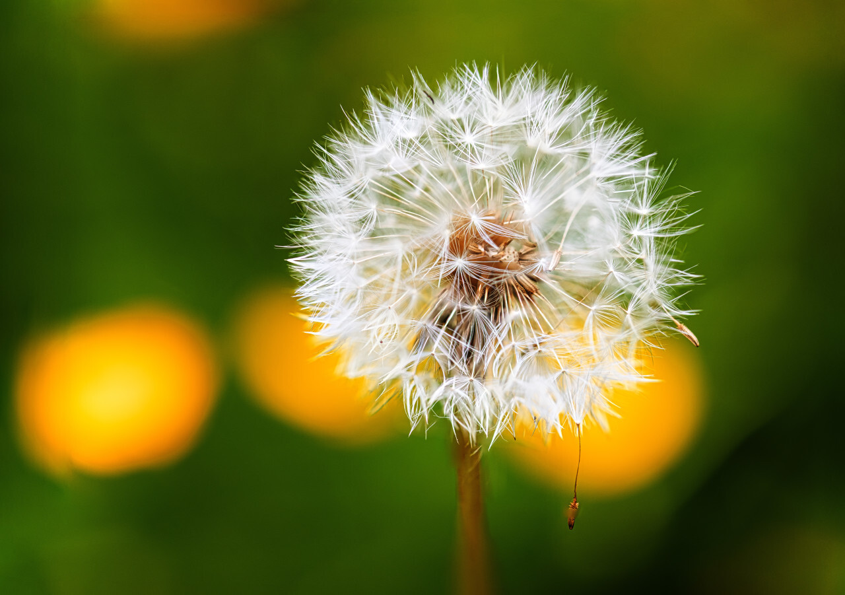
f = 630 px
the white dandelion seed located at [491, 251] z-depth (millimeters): 64
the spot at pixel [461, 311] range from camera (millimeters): 66
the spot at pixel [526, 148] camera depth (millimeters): 71
